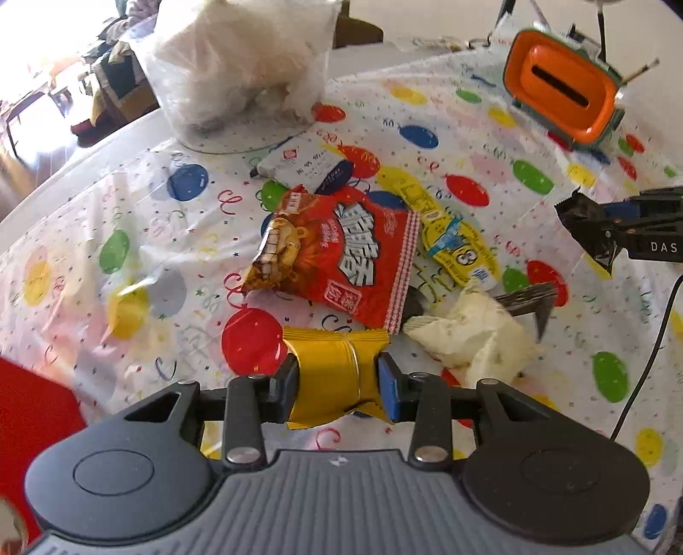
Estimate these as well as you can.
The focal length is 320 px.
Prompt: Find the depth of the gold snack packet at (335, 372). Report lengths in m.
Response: Close to 0.14 m.

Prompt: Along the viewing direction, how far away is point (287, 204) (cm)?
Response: 22 cm from the camera.

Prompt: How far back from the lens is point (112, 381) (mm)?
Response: Depth: 181 mm.

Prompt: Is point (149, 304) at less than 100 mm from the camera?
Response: no

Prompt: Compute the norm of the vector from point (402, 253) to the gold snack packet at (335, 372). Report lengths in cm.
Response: I get 11 cm.

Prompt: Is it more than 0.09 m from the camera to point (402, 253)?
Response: yes

